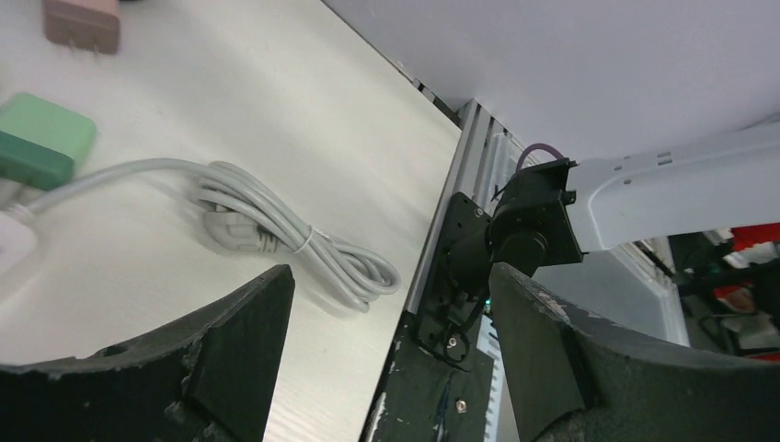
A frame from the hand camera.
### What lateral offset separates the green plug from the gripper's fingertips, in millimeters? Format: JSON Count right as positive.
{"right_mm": -196}

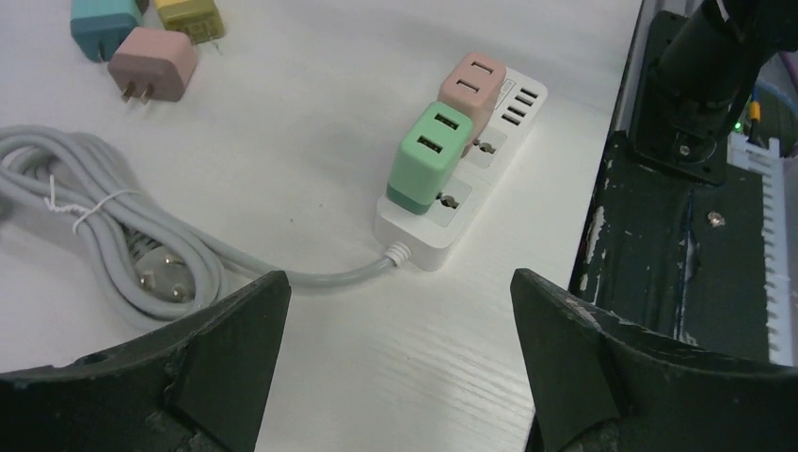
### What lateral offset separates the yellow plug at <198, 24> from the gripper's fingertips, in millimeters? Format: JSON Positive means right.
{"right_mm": -155}

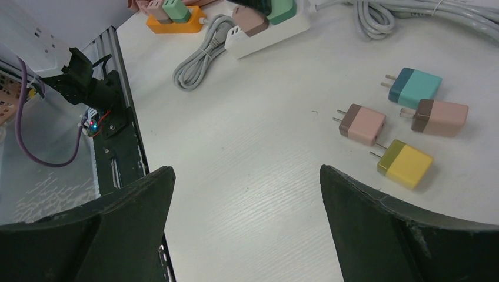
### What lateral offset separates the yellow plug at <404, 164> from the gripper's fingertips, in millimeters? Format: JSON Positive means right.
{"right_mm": 176}

